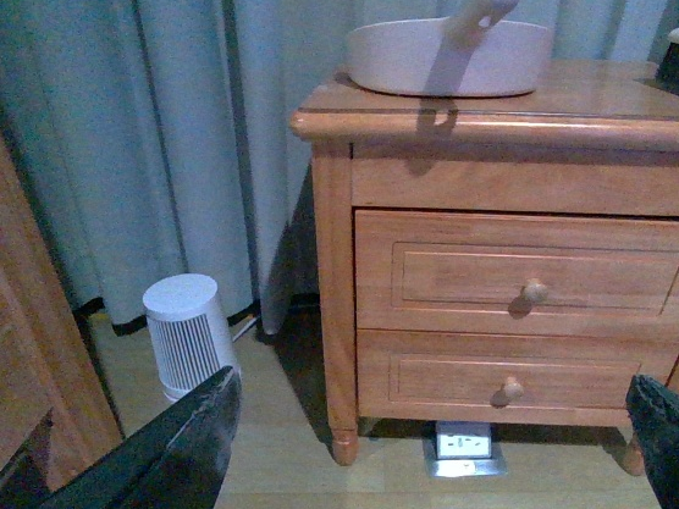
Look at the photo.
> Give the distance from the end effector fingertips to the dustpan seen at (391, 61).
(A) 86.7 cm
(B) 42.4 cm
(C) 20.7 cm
(B) 42.4 cm
